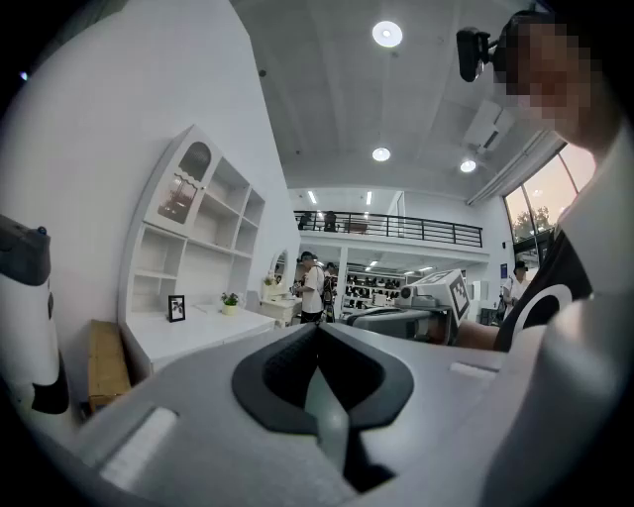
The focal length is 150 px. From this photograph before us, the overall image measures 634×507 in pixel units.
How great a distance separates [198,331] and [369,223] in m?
5.639

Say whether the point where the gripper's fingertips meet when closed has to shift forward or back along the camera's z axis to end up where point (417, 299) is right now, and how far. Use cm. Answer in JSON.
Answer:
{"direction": "forward", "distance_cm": 7.9}

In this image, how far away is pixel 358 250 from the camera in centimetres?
527.2

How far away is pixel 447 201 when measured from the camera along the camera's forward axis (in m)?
5.071

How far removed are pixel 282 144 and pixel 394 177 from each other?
471.0 centimetres

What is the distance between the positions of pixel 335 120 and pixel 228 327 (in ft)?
19.529

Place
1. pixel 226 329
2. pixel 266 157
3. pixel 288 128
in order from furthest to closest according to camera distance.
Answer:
pixel 288 128
pixel 266 157
pixel 226 329

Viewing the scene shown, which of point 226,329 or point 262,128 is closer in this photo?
point 226,329

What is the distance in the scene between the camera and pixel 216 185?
3.703 feet

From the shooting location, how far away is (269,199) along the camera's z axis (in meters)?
2.086

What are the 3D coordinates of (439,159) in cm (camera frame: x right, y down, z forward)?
(477.3, -358.2, 429.6)

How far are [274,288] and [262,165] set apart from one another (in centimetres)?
172.8

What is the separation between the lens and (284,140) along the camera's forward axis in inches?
196.46

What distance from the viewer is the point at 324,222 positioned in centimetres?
587.2

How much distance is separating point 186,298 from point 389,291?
17.412 feet

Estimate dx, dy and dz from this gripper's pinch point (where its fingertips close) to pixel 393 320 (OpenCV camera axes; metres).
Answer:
(0.075, 0.020, 0.032)

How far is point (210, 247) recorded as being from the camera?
1.017m

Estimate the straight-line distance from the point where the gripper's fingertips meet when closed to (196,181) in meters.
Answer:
1.093

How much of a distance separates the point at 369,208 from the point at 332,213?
218.2 centimetres

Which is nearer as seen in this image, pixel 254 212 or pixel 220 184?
pixel 220 184

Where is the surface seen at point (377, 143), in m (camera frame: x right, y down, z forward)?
(2.198, -3.905, 4.452)

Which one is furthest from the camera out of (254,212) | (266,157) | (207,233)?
(266,157)

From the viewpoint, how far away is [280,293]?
2.290m

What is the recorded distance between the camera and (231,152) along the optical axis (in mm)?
1216

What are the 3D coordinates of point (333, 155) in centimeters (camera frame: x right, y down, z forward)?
(68.7, -393.1, 549.9)

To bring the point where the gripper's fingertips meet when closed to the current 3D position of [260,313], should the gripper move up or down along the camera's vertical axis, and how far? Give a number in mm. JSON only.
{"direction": "down", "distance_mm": 806}
